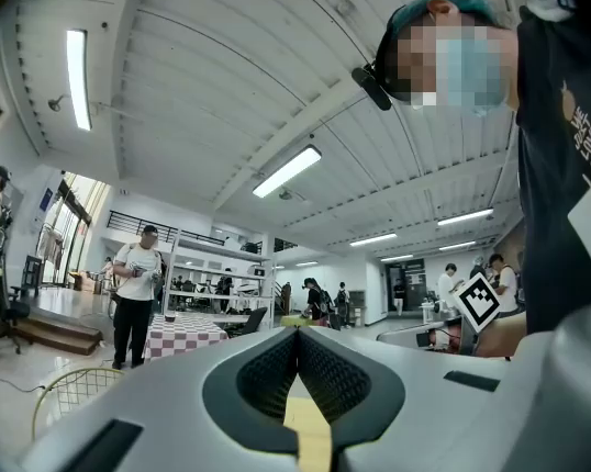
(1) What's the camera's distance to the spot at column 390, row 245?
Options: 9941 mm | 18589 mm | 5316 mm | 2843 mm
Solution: 5316 mm
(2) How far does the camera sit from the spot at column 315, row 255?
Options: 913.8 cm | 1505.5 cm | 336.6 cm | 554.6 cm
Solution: 554.6 cm
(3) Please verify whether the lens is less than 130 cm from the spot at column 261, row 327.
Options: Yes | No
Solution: No
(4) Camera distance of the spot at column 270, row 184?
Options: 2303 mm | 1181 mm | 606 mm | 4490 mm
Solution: 2303 mm
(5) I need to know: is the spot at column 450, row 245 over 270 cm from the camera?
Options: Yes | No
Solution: Yes
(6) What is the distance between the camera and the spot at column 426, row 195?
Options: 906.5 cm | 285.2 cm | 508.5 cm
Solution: 285.2 cm
